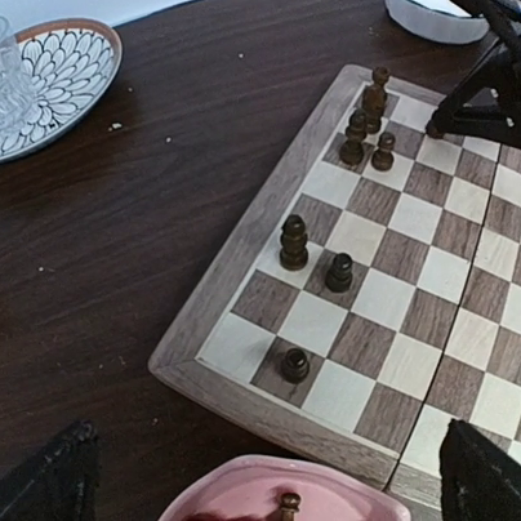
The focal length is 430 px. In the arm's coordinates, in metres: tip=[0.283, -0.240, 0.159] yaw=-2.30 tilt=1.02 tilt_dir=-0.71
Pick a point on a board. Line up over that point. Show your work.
Board: at (491, 311)
Going straight down, the gripper lands at: (277, 465)
Error right in the picture ≈ 0.127 m
Error up in the picture ≈ 0.079 m
Picture right, in the arm's axes = (cos(yaw), sin(yaw)) = (cos(-2.30), sin(-2.30)) = (-0.666, -0.746)
Picture up, in the arm's axes = (-sin(yaw), cos(yaw)) = (0.746, -0.666)
Move = error right · picture right + error up · picture up = 0.127 · (-0.666, -0.746) + 0.079 · (0.746, -0.666) = (-0.026, -0.147) m
Target = tip + move = (0.283, -0.240) + (-0.026, -0.147) = (0.257, -0.387) m
Distance to move = √((-0.026)² + (-0.147)²) = 0.149 m
Lined up before moving (within 0.02 m)? 0.149 ≥ 0.02, so no
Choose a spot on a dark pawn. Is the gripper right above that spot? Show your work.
Dark pawn: at (339, 275)
Going straight down, the gripper lands at: (277, 465)
Error right in the picture ≈ 0.033 m
Error up in the picture ≈ 0.097 m
Picture right, in the arm's axes = (cos(yaw), sin(yaw)) = (cos(-2.30), sin(-2.30)) = (-0.666, -0.746)
Picture up, in the arm's axes = (-sin(yaw), cos(yaw)) = (0.746, -0.666)
Move = error right · picture right + error up · picture up = 0.033 · (-0.666, -0.746) + 0.097 · (0.746, -0.666) = (0.050, -0.089) m
Target = tip + move = (0.283, -0.240) + (0.050, -0.089) = (0.333, -0.329) m
Distance to move = √(0.050² + (-0.089)²) = 0.102 m
Lined up (within 0.02 m)? 0.102 ≥ 0.02, so no
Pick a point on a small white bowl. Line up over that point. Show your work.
Small white bowl: at (417, 4)
Going straight down, the gripper lands at: (277, 465)
Error right in the picture ≈ 0.141 m
Error up in the picture ≈ 0.379 m
Picture right, in the arm's axes = (cos(yaw), sin(yaw)) = (cos(-2.30), sin(-2.30)) = (-0.666, -0.746)
Picture up, in the arm's axes = (-sin(yaw), cos(yaw)) = (0.746, -0.666)
Move = error right · picture right + error up · picture up = 0.141 · (-0.666, -0.746) + 0.379 · (0.746, -0.666) = (0.189, -0.358) m
Target = tip + move = (0.283, -0.240) + (0.189, -0.358) = (0.472, -0.598) m
Distance to move = √(0.189² + (-0.358)²) = 0.405 m
Lined up before moving (within 0.02 m)? 0.405 ≥ 0.02, so no
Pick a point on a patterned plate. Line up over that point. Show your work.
Patterned plate: at (70, 56)
Going straight down, the gripper lands at: (277, 465)
Error right in the picture ≈ -0.216 m
Error up in the picture ≈ 0.362 m
Picture right, in the arm's axes = (cos(yaw), sin(yaw)) = (cos(-2.30), sin(-2.30)) = (-0.666, -0.746)
Picture up, in the arm's axes = (-sin(yaw), cos(yaw)) = (0.746, -0.666)
Move = error right · picture right + error up · picture up = -0.216 · (-0.666, -0.746) + 0.362 · (0.746, -0.666) = (0.414, -0.080) m
Target = tip + move = (0.283, -0.240) + (0.414, -0.080) = (0.697, -0.320) m
Distance to move = √(0.414² + (-0.080)²) = 0.422 m
Lined up before moving (within 0.02 m)? 0.422 ≥ 0.02, so no
